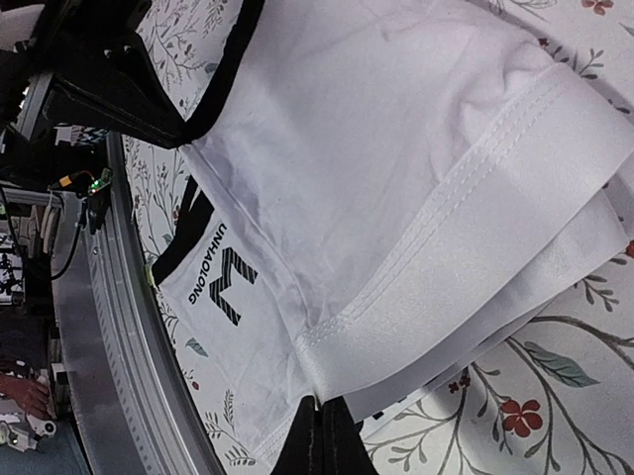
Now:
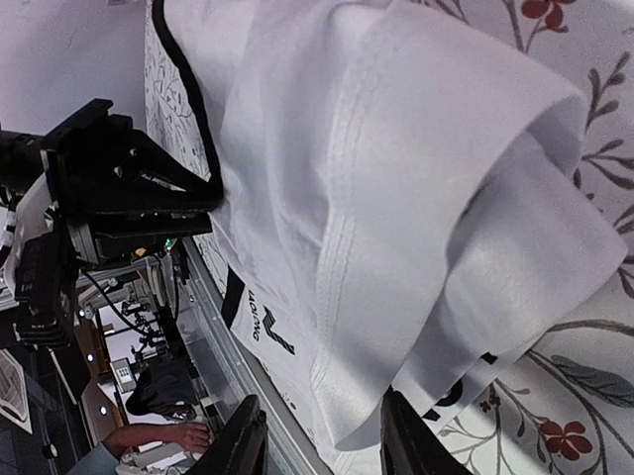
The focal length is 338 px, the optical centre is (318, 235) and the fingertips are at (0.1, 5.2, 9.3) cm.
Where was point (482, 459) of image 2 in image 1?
[434, 442]
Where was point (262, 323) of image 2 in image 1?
[208, 286]
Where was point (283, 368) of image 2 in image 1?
[214, 339]
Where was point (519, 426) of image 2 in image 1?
[482, 406]
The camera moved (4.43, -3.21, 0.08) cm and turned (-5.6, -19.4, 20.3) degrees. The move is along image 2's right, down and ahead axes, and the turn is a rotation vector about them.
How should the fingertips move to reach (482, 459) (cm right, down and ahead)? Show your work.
In image 1: (434, 442)
Lens distortion: large, but it has little effect on this depth
With the camera's turn undone = (434, 442) rotated by (5.6, 19.4, -20.3) degrees = (650, 359)
Shift in x = 650 - 482 = 168 px
Pixels from centre = 650 - 318 = 332 px
Depth = (focal length · move right - pixels from centre · move ahead) / shift = (338 · 4.43 - 332 · 0.08) / 168 = (1497.34 - 26.56) / 168 = 1470.78 / 168 = 8.8 cm
Right of the camera ≈ 5.6 cm
Down from the camera ≈ 7.6 cm
Offset = (right, down, depth) - fingertips = (5.6, 7.6, 8.8) - (0.1, 5.2, 9.3) = (5.5, 2.4, -0.5) cm
Is that point where the fingertips would close? no
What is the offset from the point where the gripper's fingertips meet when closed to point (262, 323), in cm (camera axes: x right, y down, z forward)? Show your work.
In image 1: (208, 286)
Lens distortion: small
With the camera's turn undone = (208, 286) rotated by (5.6, 19.4, -20.3) degrees = (342, 265)
Shift in x = 342 - 262 = 80 px
Pixels from centre = 342 - 318 = 24 px
Depth = (focal length · move right - pixels from centre · move ahead) / shift = (338 · 4.43 - 24 · 0.08) / 80 = (1497.34 - 1.92) / 80 = 1495.42 / 80 = 18.7 cm
Right of the camera ≈ -3.3 cm
Down from the camera ≈ 5.0 cm
Offset = (right, down, depth) - fingertips = (-3.3, 5.0, 18.7) - (0.1, 5.2, 9.3) = (-3.4, -0.2, 9.4) cm
Is that point where the fingertips would close? no
